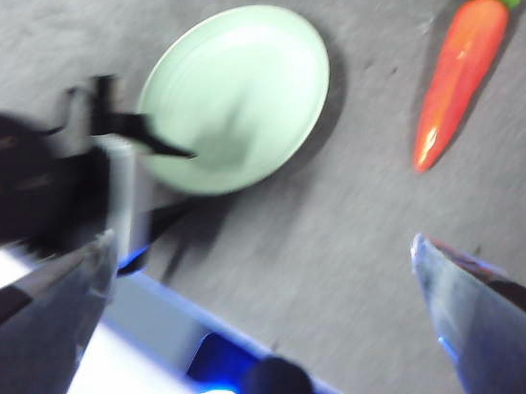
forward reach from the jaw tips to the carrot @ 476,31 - 22 centimetres
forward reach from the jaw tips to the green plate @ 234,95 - 31 centimetres
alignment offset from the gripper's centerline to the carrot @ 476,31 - right: 16 centimetres and up: 5 centimetres
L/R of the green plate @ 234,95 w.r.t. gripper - left
